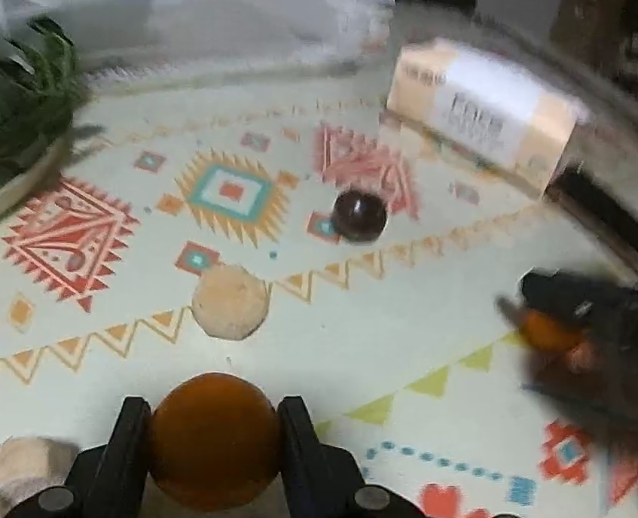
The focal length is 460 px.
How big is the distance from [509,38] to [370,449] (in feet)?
2.51

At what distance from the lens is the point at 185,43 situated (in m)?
0.34

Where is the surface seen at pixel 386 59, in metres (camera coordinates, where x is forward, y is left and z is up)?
(0.460, -0.080, 0.210)

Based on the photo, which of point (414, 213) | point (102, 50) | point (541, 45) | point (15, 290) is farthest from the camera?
point (541, 45)

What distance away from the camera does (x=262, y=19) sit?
1.165 feet

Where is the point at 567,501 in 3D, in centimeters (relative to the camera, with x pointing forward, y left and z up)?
(16.2, -11.6, -10.0)

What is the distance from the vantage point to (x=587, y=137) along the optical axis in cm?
44.6

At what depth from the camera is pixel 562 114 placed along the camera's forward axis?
295 mm

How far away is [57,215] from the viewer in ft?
0.72

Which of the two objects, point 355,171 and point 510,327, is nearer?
point 510,327

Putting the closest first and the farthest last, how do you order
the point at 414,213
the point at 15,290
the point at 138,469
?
the point at 138,469 < the point at 15,290 < the point at 414,213

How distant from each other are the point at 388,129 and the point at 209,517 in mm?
291

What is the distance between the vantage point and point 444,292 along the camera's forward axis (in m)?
0.23

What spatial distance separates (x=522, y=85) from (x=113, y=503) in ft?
1.15

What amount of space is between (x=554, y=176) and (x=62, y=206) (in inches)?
13.16

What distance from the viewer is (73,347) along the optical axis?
0.552 ft

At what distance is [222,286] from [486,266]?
152mm

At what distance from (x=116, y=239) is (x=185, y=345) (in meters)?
0.07

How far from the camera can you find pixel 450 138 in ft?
1.09

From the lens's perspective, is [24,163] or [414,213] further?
[414,213]

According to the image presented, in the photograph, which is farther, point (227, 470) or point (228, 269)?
point (228, 269)

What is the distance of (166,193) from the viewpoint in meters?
0.24

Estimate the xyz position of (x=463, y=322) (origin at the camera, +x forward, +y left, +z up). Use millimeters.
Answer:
(220, -72, -30)
